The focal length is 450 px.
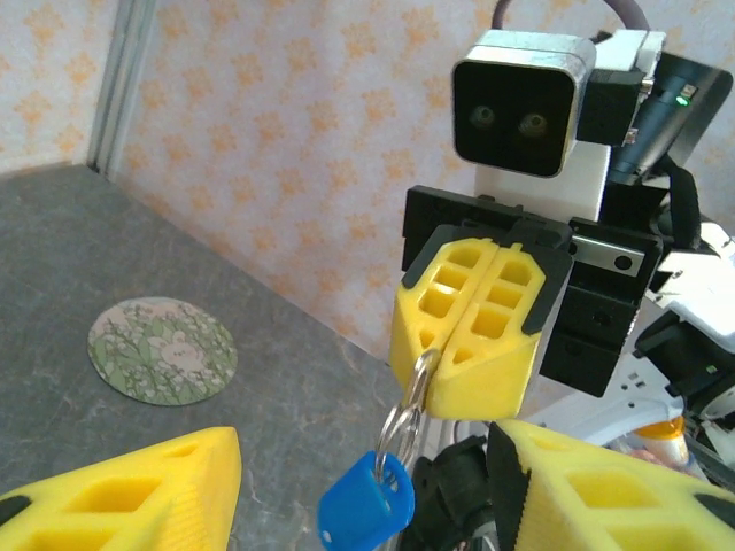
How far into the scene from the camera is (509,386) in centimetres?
14.1

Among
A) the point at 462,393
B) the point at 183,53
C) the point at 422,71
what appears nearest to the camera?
the point at 462,393

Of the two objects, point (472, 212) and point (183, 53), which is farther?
point (183, 53)

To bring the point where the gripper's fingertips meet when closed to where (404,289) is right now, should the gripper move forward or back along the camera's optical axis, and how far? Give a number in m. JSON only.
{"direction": "forward", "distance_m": 0.064}

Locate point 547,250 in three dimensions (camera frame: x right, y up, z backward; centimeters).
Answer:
(6.6, 0.9, -16.1)

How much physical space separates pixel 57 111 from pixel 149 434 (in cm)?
55.7

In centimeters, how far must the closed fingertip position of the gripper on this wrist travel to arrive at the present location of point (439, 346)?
5.3

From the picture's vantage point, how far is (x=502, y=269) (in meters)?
0.158

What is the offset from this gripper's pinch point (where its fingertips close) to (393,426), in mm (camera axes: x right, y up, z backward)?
(7, -4, -24)

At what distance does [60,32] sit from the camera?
64.2 cm

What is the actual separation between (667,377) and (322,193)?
1.809 ft

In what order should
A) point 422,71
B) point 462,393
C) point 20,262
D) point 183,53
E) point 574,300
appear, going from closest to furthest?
point 462,393, point 574,300, point 20,262, point 422,71, point 183,53

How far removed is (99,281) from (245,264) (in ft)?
0.960

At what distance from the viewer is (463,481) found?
47.7cm

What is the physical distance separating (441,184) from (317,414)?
39.4 centimetres

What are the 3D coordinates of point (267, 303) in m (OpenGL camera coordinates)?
(-0.157, -0.045, -0.748)

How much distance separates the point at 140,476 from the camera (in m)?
0.072

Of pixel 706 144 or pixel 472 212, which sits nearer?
pixel 472 212

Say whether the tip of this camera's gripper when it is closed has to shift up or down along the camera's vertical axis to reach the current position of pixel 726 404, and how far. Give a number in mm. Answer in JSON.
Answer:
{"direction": "down", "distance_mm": 81}

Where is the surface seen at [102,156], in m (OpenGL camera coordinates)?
(-0.479, 0.222, -0.828)

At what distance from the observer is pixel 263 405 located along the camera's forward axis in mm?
584

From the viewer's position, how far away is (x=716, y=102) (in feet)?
0.712

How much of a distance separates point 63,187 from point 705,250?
0.830m

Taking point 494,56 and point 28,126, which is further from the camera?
point 28,126

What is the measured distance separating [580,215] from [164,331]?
54.7cm

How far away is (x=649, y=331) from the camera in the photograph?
16.74 inches

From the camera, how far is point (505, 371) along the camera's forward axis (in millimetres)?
138
